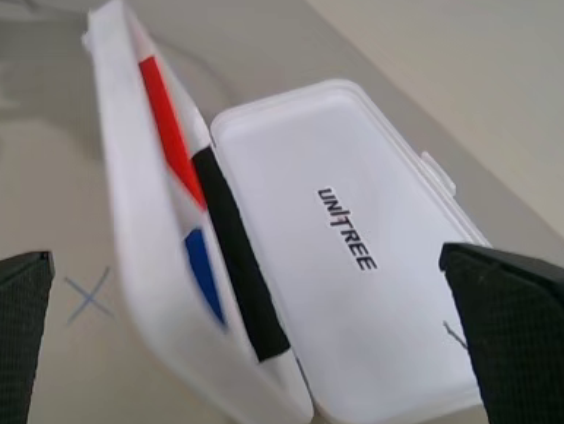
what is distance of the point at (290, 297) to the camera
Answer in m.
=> 0.217 meters
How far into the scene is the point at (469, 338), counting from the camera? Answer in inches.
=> 3.9 inches
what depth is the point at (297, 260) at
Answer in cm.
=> 23.0 centimeters
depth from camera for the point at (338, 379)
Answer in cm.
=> 19.7 centimeters
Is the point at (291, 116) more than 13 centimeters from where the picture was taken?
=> Yes
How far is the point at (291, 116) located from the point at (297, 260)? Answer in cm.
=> 10.4 centimeters
